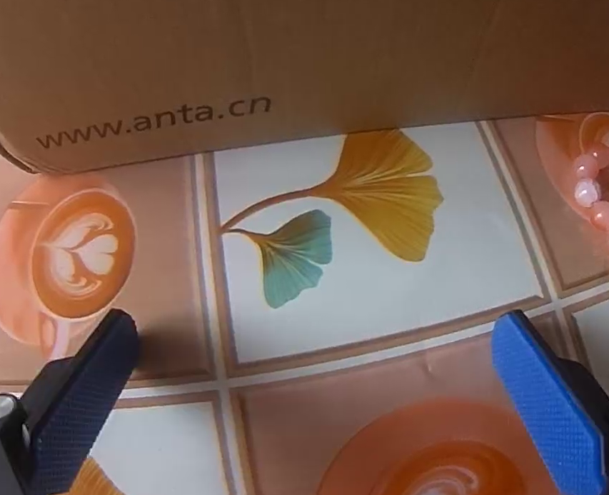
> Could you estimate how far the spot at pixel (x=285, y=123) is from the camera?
~13.0 cm
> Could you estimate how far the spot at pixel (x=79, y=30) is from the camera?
~8.3 cm
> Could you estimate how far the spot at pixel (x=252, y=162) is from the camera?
~13.7 cm
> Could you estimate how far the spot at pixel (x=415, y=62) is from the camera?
~11.0 cm
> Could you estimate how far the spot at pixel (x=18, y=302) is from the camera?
~12.0 cm
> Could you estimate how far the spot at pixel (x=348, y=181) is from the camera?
~13.3 cm
